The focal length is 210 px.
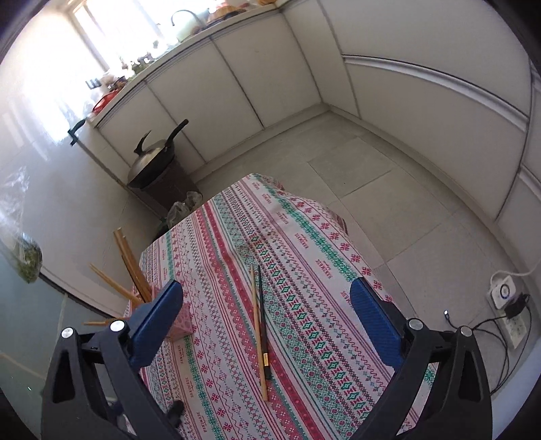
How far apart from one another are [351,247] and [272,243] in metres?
0.144

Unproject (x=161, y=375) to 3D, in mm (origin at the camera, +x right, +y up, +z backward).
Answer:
(-211, -303, -294)

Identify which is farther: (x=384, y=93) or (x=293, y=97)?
(x=293, y=97)

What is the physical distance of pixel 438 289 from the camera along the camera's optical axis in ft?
1.255

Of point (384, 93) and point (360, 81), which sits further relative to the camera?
point (360, 81)

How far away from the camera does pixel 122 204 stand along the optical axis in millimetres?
857

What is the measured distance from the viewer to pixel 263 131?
45.11 inches

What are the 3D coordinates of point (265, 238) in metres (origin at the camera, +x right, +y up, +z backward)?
(-0.002, -0.027, -0.396)

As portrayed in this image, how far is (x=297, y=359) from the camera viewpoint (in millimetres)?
239

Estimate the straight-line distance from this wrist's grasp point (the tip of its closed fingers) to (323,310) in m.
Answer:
0.181

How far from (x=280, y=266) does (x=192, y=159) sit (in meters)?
1.022

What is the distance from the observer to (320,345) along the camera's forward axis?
240mm

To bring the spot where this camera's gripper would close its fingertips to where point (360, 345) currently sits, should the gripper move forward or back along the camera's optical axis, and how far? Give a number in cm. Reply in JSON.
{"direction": "forward", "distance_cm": 8.5}

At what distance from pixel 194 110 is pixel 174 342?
1.052m

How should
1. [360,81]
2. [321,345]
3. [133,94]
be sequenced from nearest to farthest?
[321,345] < [360,81] < [133,94]

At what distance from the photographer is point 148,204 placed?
1.026m

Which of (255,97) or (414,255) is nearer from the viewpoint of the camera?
(414,255)

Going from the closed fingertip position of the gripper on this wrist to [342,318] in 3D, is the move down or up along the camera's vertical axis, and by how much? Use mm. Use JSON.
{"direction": "down", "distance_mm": 92}

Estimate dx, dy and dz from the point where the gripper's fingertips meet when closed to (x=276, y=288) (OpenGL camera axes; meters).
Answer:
(0.014, -0.067, -0.196)

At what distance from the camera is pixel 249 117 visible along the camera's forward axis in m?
1.059

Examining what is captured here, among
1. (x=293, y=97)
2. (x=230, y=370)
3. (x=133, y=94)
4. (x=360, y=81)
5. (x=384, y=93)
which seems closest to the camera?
(x=230, y=370)

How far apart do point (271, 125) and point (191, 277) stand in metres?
1.004

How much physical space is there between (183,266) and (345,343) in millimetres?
370

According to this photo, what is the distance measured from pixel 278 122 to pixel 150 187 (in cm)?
78.7

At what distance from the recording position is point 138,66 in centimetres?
100.0

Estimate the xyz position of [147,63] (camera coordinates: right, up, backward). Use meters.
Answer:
(-0.908, 1.214, -1.023)

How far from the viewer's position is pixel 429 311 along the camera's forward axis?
364mm
